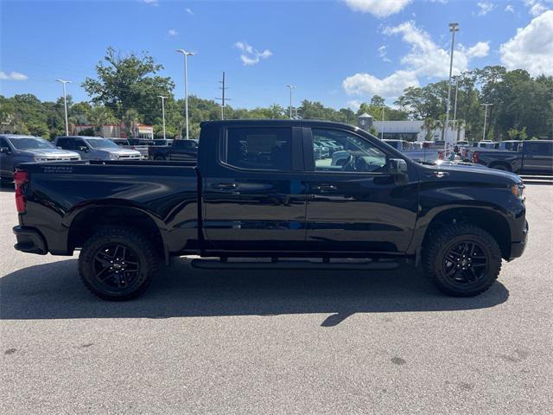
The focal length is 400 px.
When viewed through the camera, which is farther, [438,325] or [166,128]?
[166,128]

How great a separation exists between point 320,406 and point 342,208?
2074 millimetres

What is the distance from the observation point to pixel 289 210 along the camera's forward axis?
13.7 feet

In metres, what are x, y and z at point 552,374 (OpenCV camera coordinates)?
(2.03, 1.23, 2.96)

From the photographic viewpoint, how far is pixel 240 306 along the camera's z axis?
13.8ft

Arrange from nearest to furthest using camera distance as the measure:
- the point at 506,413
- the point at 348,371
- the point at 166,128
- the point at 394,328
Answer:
the point at 506,413
the point at 348,371
the point at 394,328
the point at 166,128

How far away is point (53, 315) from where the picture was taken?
3.99 metres

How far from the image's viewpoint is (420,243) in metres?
4.34

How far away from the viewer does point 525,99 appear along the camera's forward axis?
68.8 meters

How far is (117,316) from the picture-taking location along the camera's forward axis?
156 inches

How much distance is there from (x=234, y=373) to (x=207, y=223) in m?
1.68

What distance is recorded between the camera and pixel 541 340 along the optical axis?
3475 mm

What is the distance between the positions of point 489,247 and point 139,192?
12.3ft

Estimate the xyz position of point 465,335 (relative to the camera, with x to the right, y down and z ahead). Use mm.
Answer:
(1677, 1132, 3574)

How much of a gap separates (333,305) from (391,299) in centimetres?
69

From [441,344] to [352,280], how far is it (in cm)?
168

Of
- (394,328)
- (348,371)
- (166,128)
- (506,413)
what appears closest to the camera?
(506,413)

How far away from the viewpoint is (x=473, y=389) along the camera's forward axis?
9.20ft

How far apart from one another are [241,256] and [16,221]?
645 cm

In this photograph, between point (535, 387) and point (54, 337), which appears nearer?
point (535, 387)

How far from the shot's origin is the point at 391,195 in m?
4.20

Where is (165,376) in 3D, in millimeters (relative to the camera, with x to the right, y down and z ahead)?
(-819, 1246, 2967)
